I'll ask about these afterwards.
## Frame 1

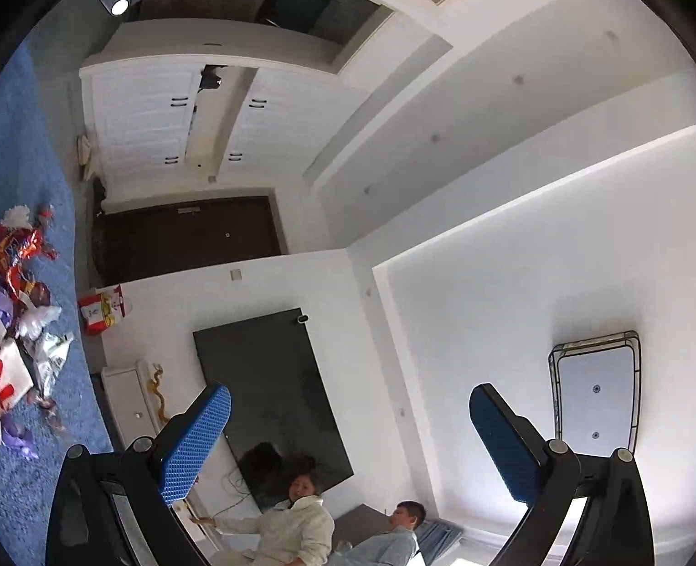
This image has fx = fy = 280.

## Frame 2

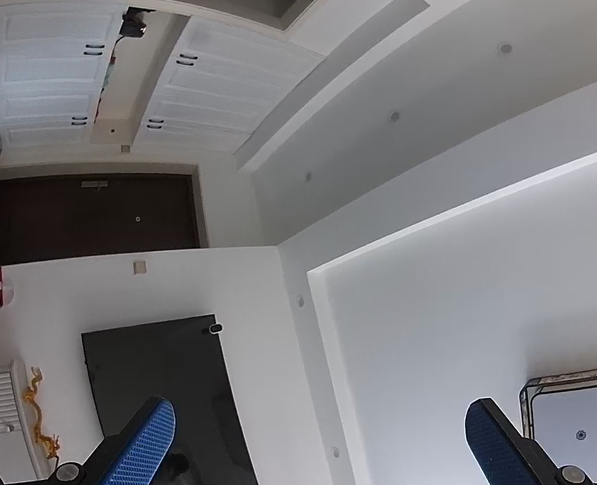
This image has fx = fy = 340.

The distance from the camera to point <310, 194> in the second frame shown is 2.27 metres.
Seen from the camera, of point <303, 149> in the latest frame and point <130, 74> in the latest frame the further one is point <303, 149> in the latest frame.
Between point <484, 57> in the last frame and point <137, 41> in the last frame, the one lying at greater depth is point <137, 41> in the last frame.
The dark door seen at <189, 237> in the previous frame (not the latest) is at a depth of 2.12 metres.
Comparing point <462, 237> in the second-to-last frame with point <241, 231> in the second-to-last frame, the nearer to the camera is point <462, 237> in the second-to-last frame.
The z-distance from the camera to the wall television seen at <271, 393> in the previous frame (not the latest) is 1.67 metres.
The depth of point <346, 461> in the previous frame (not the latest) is 1.83 metres.
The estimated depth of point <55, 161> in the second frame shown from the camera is 1.94 metres.
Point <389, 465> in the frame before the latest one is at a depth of 2.04 metres.
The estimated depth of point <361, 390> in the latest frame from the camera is 1.90 metres.
